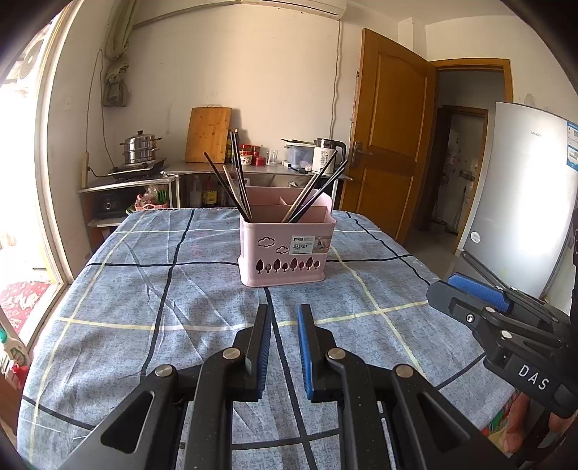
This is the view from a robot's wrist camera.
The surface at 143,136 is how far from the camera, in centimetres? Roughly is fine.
around 107 centimetres
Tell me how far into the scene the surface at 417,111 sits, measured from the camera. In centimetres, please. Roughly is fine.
around 130 centimetres
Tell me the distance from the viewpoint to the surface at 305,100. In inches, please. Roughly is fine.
around 57 inches
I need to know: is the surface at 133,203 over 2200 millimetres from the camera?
no
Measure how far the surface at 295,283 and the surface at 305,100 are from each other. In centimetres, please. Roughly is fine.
around 167 centimetres
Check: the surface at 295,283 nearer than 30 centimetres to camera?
no
